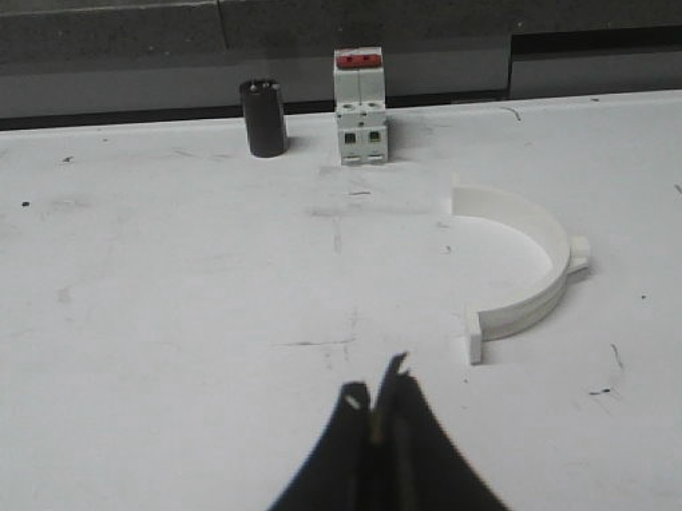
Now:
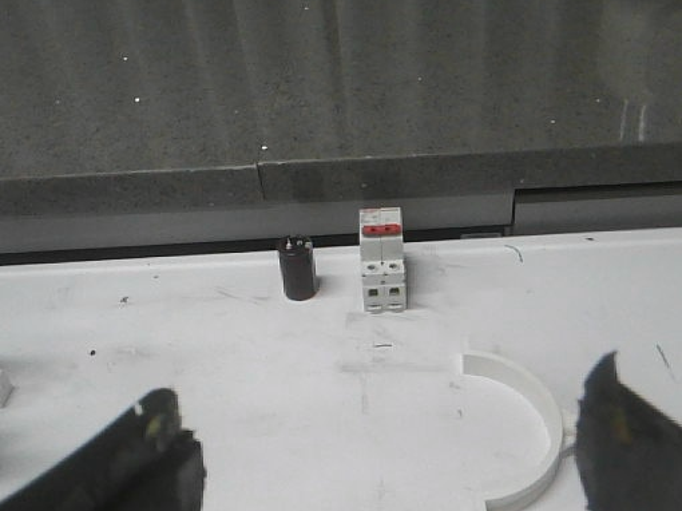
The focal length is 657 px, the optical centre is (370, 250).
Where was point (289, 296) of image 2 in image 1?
[255, 152]
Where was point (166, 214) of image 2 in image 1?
[117, 70]
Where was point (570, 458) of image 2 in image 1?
[578, 285]
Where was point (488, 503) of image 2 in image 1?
[482, 317]
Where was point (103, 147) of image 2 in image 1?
out of view
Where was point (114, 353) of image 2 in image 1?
[50, 204]
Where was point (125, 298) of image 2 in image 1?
[68, 158]
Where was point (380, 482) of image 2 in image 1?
[353, 311]
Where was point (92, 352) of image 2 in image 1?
[25, 203]
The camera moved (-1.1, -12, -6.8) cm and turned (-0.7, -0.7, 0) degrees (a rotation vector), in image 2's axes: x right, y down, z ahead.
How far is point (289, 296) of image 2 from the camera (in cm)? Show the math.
Same point in image 1: (255, 152)
Lens distortion: small
Corrected for the turn = (255, 152) rotated by (0.7, 0.7, 0) degrees = (263, 144)
Disparity in y = 144 - 296 = -152 px
Pixels from centre = 144 - 250 = -106 px
Depth = (focal length * move down - pixels from centre * move ahead) / disparity = (657 * (-12) - (-106) * (-6.8)) / (-152) = (-7884 - 720.8) / (-152) = -8604.8 / (-152) = 56.6 cm
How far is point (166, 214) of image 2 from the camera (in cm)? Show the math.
Same point in image 1: (117, 70)
Lens distortion: small
Corrected for the turn = (117, 70) rotated by (0.7, 0.7, 0) degrees = (125, 62)
Disparity in y = 62 - 214 = -152 px
Pixels from centre = 62 - 250 = -188 px
Depth = (focal length * move down - pixels from centre * move ahead) / disparity = (657 * (-12) - (-188) * (-6.8)) / (-152) = (-7884 - 1278.4) / (-152) = -9162.4 / (-152) = 60.3 cm
